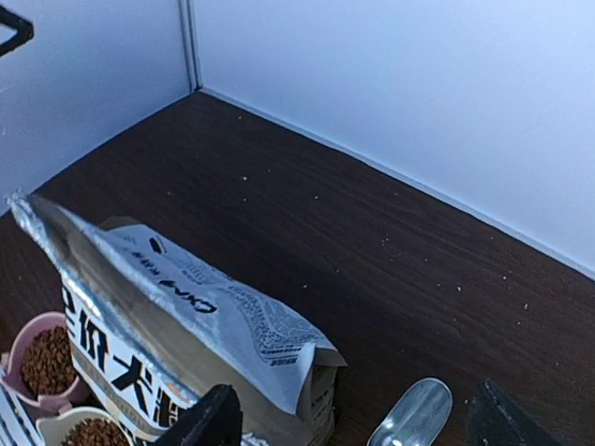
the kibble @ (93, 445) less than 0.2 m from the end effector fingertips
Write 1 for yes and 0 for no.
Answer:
0
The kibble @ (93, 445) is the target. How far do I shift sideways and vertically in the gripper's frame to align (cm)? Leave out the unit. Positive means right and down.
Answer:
(-27.4, 25.0)
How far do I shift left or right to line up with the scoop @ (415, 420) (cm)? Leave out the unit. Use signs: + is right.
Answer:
6.7
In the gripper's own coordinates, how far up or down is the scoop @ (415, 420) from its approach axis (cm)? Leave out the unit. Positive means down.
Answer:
24.3
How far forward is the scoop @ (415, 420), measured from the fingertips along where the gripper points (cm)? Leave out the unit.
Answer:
15.1
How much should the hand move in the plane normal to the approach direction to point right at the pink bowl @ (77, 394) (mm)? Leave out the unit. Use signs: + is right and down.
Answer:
(-313, 227)
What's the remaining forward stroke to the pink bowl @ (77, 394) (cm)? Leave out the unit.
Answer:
12.6
